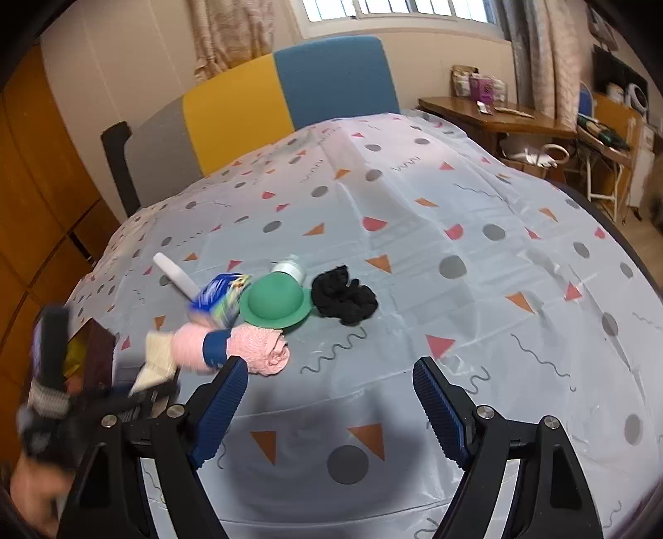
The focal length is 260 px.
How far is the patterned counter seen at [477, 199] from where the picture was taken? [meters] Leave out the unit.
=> 0.310
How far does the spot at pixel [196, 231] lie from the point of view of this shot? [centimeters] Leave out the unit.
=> 48.4
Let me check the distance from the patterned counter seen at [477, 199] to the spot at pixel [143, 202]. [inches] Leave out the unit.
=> 48.1
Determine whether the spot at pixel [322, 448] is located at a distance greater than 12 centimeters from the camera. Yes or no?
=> Yes.
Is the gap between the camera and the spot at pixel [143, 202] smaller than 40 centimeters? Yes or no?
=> No.
